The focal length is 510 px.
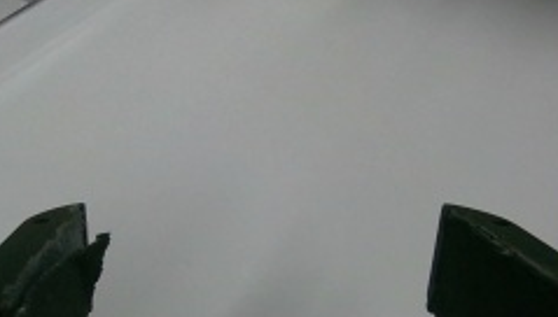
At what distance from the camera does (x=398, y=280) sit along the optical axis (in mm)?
216

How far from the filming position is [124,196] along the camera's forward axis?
0.218m

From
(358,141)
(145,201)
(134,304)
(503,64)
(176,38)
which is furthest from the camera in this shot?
(503,64)

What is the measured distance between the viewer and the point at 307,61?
303 millimetres

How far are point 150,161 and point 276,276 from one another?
0.080m

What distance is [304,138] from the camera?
0.857 ft

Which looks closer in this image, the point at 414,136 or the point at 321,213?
the point at 321,213

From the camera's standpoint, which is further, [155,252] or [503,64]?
[503,64]

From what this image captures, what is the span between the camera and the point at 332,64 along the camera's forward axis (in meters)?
0.304

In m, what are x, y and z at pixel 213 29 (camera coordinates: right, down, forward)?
(-0.040, -0.077, 0.308)

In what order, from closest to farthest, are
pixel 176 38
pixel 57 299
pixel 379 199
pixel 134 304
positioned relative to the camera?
pixel 57 299 → pixel 134 304 → pixel 379 199 → pixel 176 38

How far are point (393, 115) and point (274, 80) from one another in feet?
0.219

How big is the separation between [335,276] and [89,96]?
15.1 cm

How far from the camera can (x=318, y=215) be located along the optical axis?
0.231m

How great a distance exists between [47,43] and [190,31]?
0.267 feet

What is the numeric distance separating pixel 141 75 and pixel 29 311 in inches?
8.64

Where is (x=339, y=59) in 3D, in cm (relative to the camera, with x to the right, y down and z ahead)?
(3.4, -5.7, 30.9)

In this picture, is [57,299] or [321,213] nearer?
[57,299]

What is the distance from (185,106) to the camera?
0.858 ft

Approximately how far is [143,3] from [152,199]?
0.496 ft

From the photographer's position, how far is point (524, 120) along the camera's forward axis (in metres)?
0.301

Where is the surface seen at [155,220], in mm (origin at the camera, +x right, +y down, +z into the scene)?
(-53, 27, 213)

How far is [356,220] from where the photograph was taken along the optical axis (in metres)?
0.233
